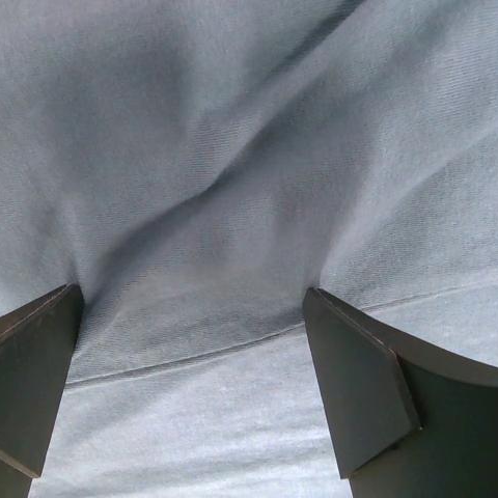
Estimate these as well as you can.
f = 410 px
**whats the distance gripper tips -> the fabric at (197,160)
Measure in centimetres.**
roughly 5.0 cm

